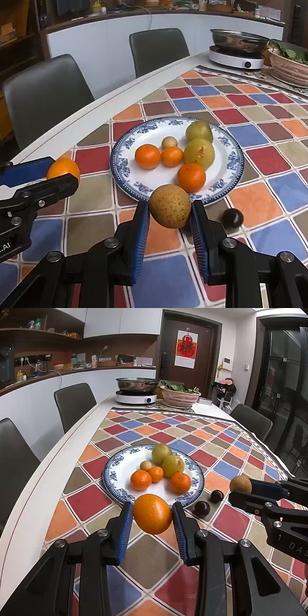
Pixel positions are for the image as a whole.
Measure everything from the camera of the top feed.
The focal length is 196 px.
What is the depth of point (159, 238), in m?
0.22
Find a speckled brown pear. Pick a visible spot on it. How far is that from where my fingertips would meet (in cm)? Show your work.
Where the fingertips would meet: pixel (171, 207), depth ≈ 12.9 cm
Speckled brown pear: pixel (171, 205), depth ≈ 10.7 cm
Forward = object depth - fingertip depth = 10.7 - 12.9 = -2.2 cm
Right of the fingertips ≈ 0.0 cm
Down from the fingertips ≈ -0.7 cm
Total distance = sqrt(forward^2 + right^2 + down^2) = sqrt((-2.2)^2 + 0.0^2 + (-0.7)^2) = 2.3 cm
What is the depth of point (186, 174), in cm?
25.7
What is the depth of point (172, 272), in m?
0.19
